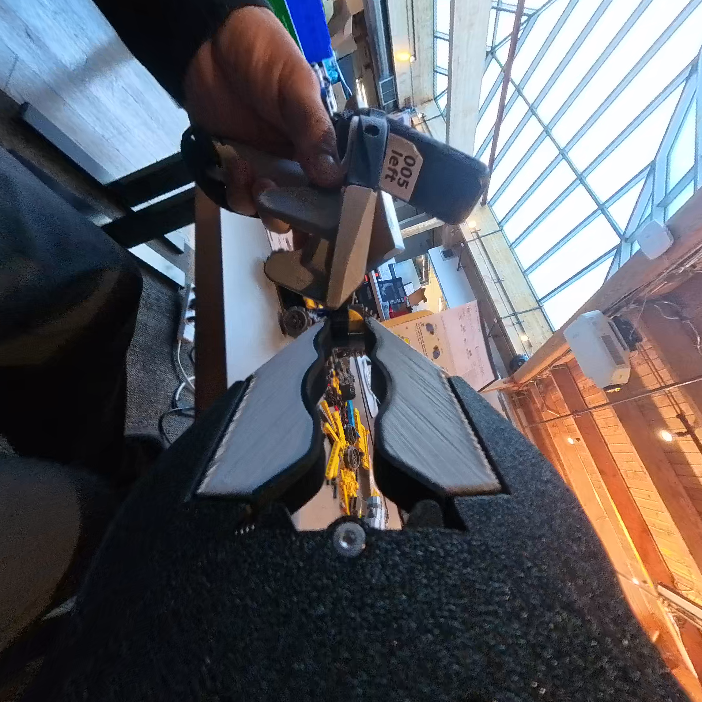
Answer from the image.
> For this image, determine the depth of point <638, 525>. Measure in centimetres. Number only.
420.0
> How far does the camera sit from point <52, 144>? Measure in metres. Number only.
0.841
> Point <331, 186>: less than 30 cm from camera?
yes
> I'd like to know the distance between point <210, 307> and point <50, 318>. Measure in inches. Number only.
6.5
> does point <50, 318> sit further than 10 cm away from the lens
yes
